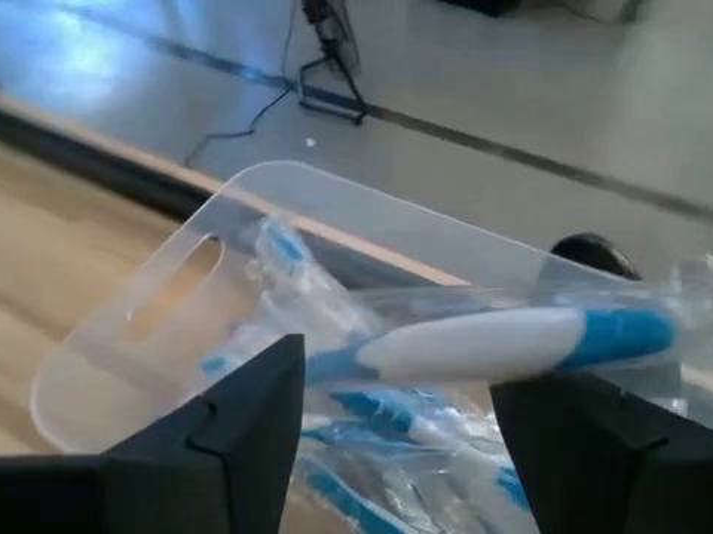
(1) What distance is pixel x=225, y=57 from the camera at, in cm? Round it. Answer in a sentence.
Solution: Pixel x=225, y=57 appears at a camera distance of 212 centimetres.
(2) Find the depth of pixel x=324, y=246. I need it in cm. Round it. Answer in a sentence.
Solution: The range from the camera to pixel x=324, y=246 is 22 centimetres.
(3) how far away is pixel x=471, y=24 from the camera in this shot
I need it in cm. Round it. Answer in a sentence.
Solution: Pixel x=471, y=24 is at a depth of 233 centimetres.
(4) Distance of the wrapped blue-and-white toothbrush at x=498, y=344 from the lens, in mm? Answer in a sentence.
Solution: The estimated depth of the wrapped blue-and-white toothbrush at x=498, y=344 from the camera is 78 millimetres.
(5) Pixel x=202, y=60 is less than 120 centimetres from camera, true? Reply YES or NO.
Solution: NO
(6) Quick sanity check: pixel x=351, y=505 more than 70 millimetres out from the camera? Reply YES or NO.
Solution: YES
